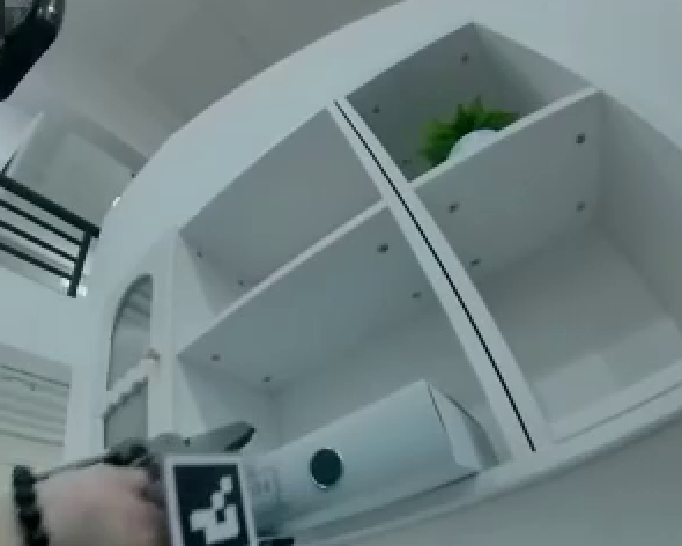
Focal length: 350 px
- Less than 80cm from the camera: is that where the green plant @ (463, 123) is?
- yes
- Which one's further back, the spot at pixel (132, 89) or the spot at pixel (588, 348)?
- the spot at pixel (132, 89)
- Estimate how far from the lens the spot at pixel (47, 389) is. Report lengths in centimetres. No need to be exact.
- about 178cm
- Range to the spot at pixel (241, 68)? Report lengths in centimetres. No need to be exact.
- about 353cm
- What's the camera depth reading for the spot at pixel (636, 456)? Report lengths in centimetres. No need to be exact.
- about 32cm
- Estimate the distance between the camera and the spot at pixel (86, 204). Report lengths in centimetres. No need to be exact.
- about 409cm
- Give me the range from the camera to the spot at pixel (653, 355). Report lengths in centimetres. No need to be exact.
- about 38cm
